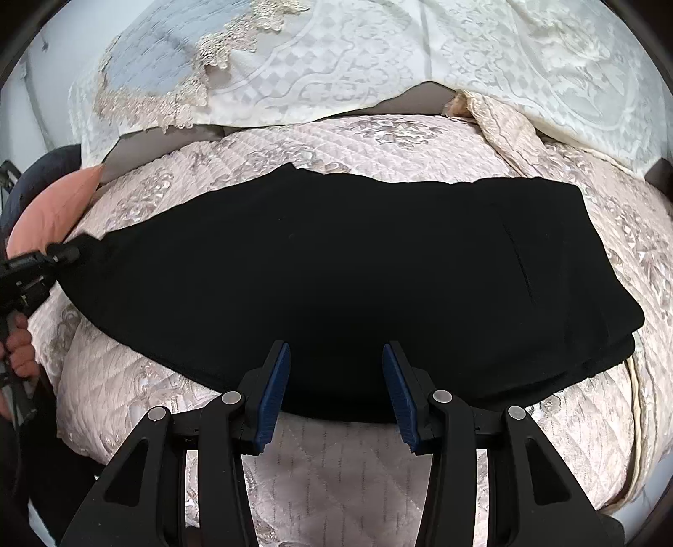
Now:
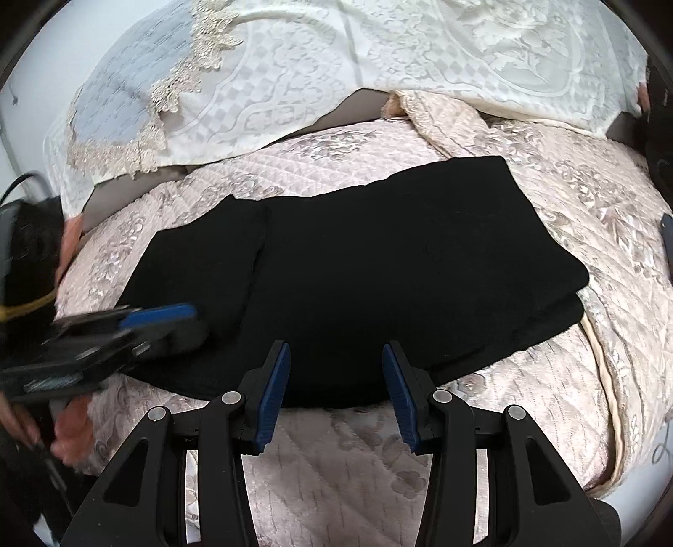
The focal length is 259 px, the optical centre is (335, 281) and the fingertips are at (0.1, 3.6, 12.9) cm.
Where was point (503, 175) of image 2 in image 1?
[578, 204]
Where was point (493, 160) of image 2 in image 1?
[571, 188]
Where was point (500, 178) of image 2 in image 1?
[575, 207]
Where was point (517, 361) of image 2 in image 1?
[583, 386]
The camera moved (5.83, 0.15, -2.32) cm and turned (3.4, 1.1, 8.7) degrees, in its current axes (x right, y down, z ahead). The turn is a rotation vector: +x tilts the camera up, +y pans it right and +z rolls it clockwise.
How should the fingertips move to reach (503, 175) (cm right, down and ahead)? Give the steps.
Match in image 1: (578, 204)
Lens distortion: too large to triangulate
Depth by eye ≈ 17.9 cm
Right of the camera ≈ 14.8 cm
Down from the camera ≈ -9.4 cm
From the fingertips = (right, down, depth) − fingertips = (14.8, -9.4, 17.9) − (0.1, 3.6, 12.9) = (14.7, -13.0, 5.0) cm
If I closed now, would that point be between the fingertips? no
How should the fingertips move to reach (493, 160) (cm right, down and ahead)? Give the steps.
Match in image 1: (571, 188)
Lens distortion: too large to triangulate
Depth by eye ≈ 18.8 cm
Right of the camera ≈ 14.7 cm
Down from the camera ≈ -11.2 cm
From the fingertips = (right, down, depth) − fingertips = (14.7, -11.2, 18.8) − (0.1, 3.6, 12.9) = (14.6, -14.8, 5.9) cm
If I closed now, would that point be between the fingertips? no
